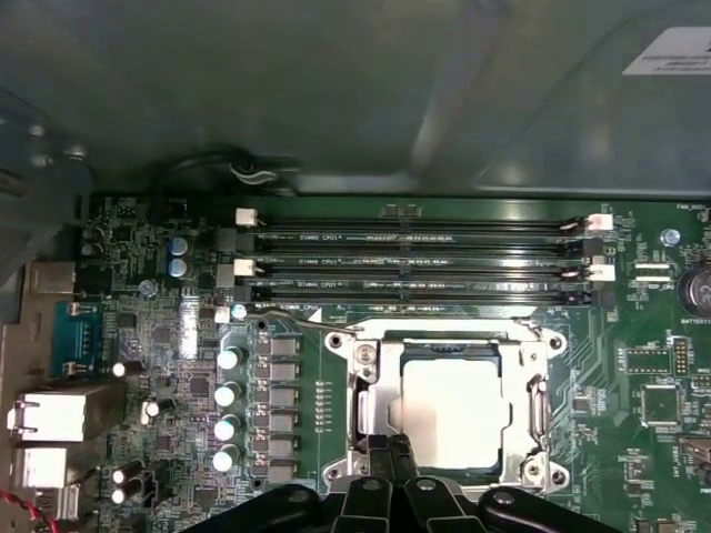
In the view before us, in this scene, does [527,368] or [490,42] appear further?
[527,368]

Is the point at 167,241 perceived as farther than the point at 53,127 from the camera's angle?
Yes

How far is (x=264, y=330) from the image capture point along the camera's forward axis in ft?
0.618

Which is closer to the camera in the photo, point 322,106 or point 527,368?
point 322,106

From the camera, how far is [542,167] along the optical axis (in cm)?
16.0

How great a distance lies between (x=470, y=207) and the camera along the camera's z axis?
0.191 metres

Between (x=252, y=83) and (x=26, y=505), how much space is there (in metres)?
0.145

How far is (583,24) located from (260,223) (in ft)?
0.445

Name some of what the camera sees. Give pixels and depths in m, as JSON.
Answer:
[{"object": "thin locking levers", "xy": [302, 323], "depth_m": 0.188}, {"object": "cpu cover", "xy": [371, 400], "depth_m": 0.179}]

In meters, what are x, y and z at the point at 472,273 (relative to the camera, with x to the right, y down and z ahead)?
(0.051, 0.001, 0.189)

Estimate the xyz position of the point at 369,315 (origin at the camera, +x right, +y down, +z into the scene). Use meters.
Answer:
(0.006, 0.019, 0.188)

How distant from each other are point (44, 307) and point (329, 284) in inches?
4.45

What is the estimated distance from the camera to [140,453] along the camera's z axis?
185mm

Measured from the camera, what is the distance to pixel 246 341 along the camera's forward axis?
0.188 metres

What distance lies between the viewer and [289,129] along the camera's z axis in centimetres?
13.7

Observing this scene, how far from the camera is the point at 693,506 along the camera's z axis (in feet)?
0.600

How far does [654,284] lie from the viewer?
0.625ft

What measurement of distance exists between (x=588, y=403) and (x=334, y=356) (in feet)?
0.360
